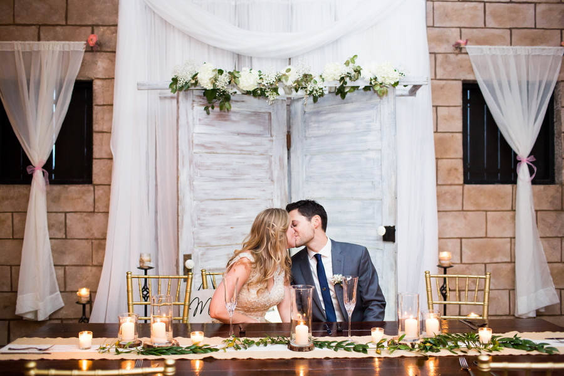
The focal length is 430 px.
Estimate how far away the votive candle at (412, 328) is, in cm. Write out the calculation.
Opposite edges: (411, 318), (411, 338)
Physical size: about 7.6 cm
Size in the image = 338 - 318 = 20 px
Distance from the camera = focal length * physical size / size in the image = 430 * 7.6 / 20 = 163.4 cm
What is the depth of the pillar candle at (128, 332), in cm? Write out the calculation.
Opposite edges: (128, 321), (128, 340)
Physical size: about 7.4 cm
Size in the image = 340 - 321 = 19 px
Distance from the camera = focal length * physical size / size in the image = 430 * 7.4 / 19 = 167.5 cm
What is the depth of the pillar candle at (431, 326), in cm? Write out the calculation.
Opposite edges: (432, 318), (432, 336)
Physical size: about 7.4 cm
Size in the image = 336 - 318 = 18 px
Distance from the camera = focal length * physical size / size in the image = 430 * 7.4 / 18 = 176.8 cm
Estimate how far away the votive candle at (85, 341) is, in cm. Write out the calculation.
Opposite edges: (85, 330), (85, 349)
Physical size: about 7.1 cm
Size in the image = 349 - 330 = 19 px
Distance from the camera = focal length * physical size / size in the image = 430 * 7.1 / 19 = 160.7 cm
